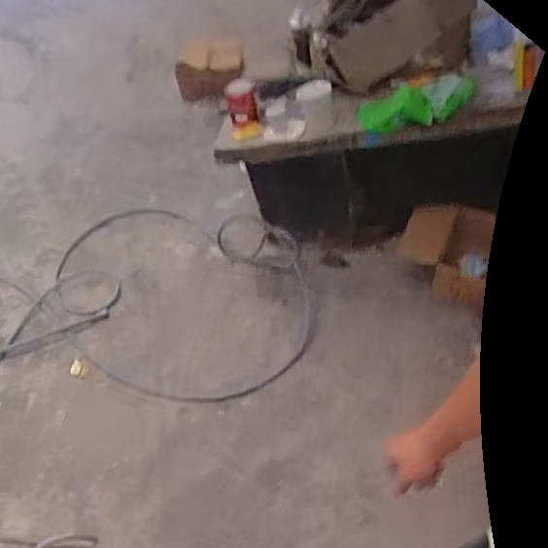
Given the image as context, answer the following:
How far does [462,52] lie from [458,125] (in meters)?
0.429

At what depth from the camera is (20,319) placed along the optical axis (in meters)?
2.189

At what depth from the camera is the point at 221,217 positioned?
101.55 inches

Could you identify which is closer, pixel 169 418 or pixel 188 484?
pixel 188 484

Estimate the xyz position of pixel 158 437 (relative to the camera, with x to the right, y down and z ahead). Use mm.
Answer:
(-359, 510, 1831)

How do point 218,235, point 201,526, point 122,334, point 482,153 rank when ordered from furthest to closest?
point 218,235, point 122,334, point 482,153, point 201,526

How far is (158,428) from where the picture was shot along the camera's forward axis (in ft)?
6.052

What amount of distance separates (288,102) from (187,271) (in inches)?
29.96

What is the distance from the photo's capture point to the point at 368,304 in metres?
2.150

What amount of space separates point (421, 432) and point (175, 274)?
67.40 inches

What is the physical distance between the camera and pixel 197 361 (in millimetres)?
1911

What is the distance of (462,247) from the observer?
1988mm

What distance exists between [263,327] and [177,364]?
1.100ft

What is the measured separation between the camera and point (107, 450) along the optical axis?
178.8 cm

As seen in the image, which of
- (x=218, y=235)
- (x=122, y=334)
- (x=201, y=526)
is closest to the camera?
(x=201, y=526)

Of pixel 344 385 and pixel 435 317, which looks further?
pixel 435 317

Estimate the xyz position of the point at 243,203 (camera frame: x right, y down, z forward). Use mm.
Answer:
(-128, -294, 2450)

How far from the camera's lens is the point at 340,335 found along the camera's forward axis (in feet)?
6.729

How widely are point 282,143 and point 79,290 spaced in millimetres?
975

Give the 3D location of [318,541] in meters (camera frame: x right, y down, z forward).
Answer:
(0.116, 0.700, 1.537)

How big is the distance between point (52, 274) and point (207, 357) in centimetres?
78.2

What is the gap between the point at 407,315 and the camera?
216.0cm

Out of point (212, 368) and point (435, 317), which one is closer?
point (212, 368)
